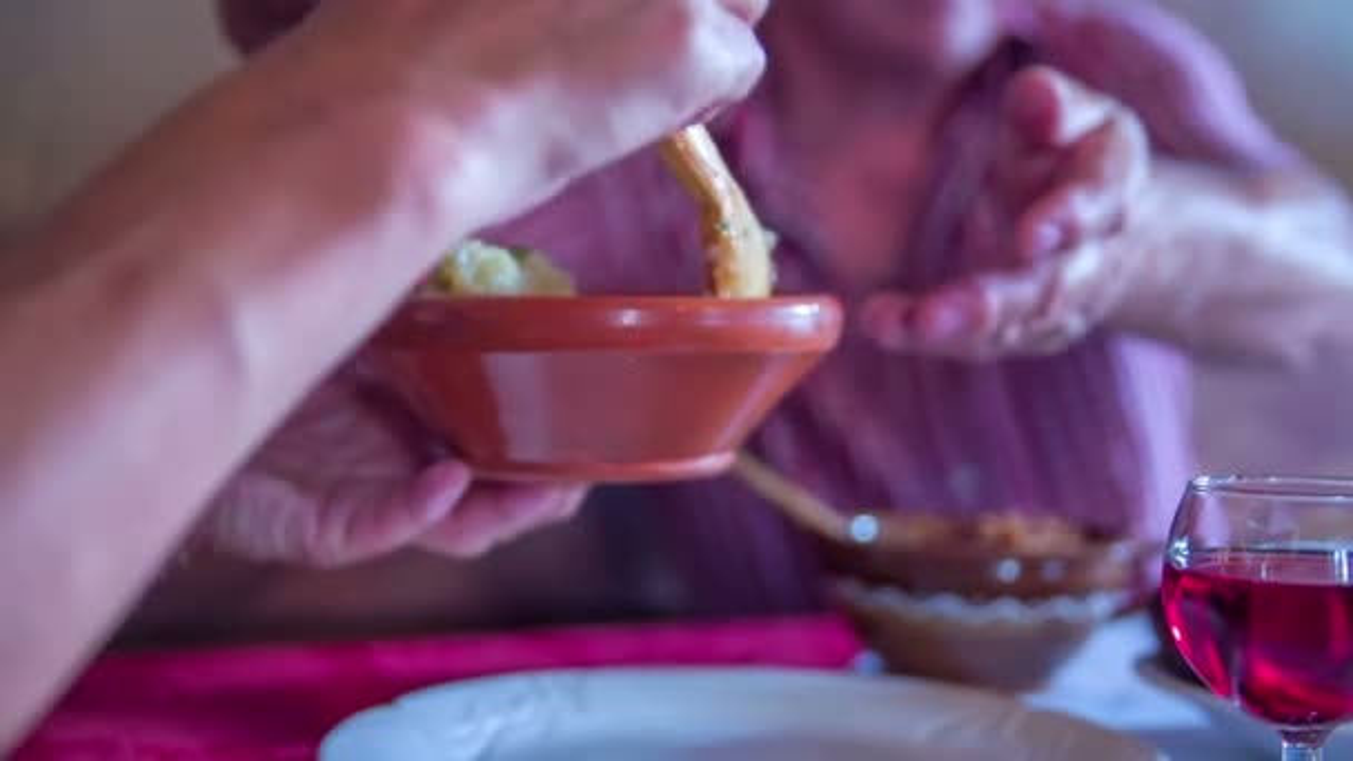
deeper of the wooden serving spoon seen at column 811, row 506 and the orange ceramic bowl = The wooden serving spoon
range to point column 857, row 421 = 1.37 m
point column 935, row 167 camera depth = 1.39 m
